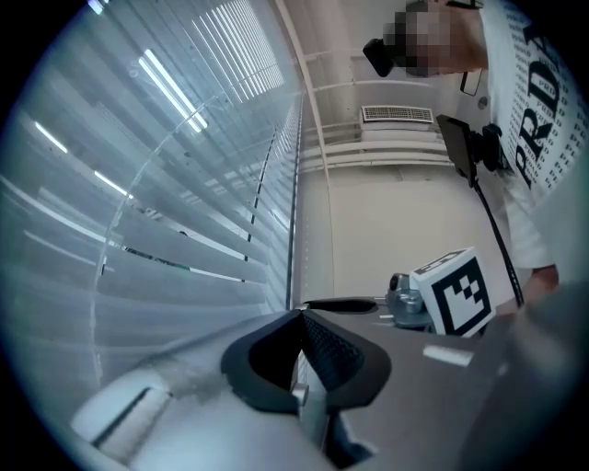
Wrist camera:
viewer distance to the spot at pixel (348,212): 1.6 meters.
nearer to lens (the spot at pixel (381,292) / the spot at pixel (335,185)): The spot at pixel (381,292).
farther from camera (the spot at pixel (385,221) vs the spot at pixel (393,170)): The spot at pixel (393,170).
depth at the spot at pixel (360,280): 1.3 meters.
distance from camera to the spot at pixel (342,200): 1.7 meters.
